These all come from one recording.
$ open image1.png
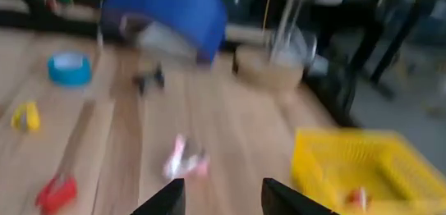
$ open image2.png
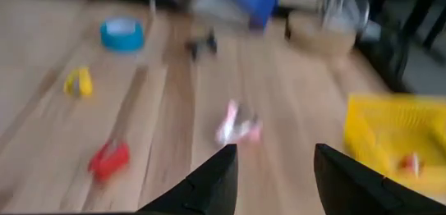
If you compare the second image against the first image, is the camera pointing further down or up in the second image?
Down.
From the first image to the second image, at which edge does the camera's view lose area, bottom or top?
Top.
